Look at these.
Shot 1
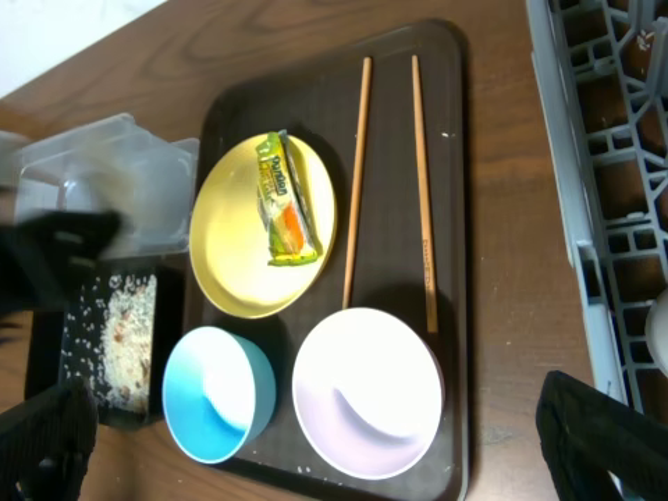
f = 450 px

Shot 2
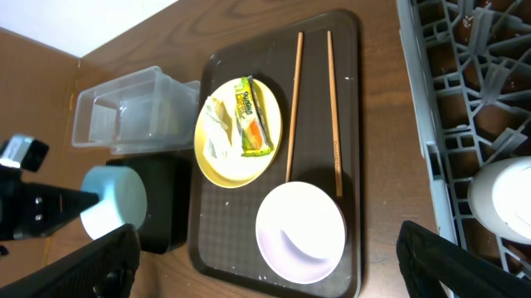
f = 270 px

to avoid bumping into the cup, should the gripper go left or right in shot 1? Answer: Right
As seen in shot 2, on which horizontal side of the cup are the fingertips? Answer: Left
